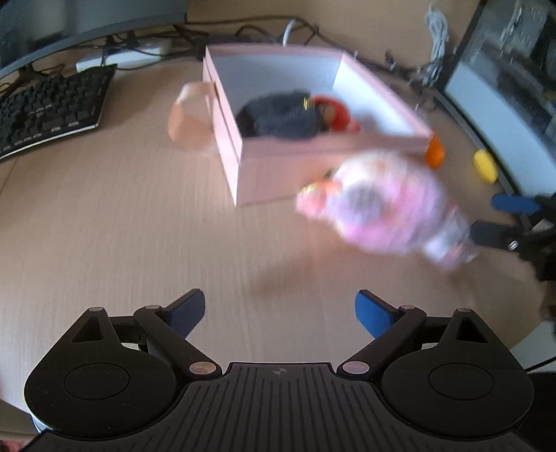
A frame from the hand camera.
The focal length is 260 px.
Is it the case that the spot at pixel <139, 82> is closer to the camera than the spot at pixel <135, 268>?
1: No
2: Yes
1: No
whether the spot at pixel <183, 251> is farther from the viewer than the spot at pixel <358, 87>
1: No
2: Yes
1: No
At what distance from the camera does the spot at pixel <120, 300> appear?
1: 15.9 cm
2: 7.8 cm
1: 15.9 cm
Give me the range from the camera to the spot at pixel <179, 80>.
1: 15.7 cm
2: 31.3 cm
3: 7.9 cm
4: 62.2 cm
2: 31.3 cm
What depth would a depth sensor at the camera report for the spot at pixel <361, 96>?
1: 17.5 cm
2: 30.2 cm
2: 30.2 cm
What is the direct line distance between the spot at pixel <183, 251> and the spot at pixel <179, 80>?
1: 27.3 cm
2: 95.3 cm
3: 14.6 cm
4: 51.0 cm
1: 27.3 cm
